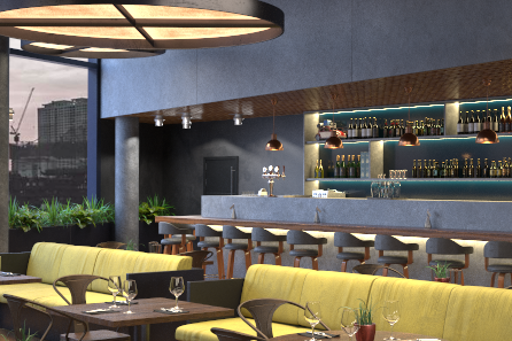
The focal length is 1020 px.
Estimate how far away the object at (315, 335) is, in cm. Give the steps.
Edges: (297, 334), (340, 333)
Physical size: about 23.2 cm
Apparent size = sqrt((340 - 297)^2 + (334 - 333)^2) = 43 px
Distance from the camera = focal length * physical size / apparent size = 1020 * 23.2 / 43 = 550.3 cm
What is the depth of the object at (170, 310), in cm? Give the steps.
Edges: (155, 310), (187, 309)
Physical size: about 20.4 cm
Apparent size = sqrt((187 - 155)^2 + (310 - 309)^2) = 32 px
Distance from the camera = focal length * physical size / apparent size = 1020 * 20.4 / 32 = 650.2 cm
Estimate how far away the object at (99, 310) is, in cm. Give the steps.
Edges: (81, 312), (122, 309)
Physical size: about 25.9 cm
Apparent size = sqrt((122 - 81)^2 + (312 - 309)^2) = 41 px
Distance from the camera = focal length * physical size / apparent size = 1020 * 25.9 / 41 = 644.3 cm
